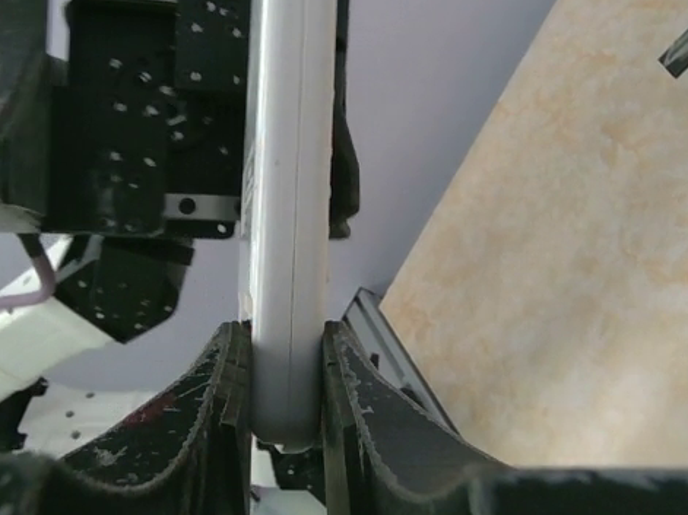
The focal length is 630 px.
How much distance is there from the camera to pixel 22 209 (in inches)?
6.00

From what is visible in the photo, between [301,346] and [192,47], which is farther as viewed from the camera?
[192,47]

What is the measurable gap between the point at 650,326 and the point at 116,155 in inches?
13.43

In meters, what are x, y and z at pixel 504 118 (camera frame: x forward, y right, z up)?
(0.660, 0.165, 0.143)

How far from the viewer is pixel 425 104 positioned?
732 mm

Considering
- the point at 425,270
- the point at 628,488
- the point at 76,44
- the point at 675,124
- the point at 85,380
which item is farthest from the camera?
the point at 85,380

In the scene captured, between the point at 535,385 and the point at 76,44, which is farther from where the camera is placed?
the point at 535,385

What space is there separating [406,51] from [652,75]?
0.28 m

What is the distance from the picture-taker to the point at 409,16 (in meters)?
0.69

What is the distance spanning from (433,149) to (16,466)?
744mm

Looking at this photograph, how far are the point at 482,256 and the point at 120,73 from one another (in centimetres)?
44.0

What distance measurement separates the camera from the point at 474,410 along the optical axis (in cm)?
52.4

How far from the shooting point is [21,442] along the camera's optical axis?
448mm

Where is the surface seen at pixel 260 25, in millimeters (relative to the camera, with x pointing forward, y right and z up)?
(135, -18, 50)

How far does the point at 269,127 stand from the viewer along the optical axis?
0.428 ft

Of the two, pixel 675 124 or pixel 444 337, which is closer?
pixel 675 124

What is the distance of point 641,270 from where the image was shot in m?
0.43

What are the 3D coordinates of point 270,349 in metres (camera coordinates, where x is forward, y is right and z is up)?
(0.130, -0.015, -0.019)

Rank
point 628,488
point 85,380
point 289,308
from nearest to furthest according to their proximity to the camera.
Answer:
point 628,488
point 289,308
point 85,380

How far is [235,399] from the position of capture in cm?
9.8

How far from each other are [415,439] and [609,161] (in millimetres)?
468

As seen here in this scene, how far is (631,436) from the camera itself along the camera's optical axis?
386 millimetres

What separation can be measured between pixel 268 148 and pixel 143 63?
11.5cm
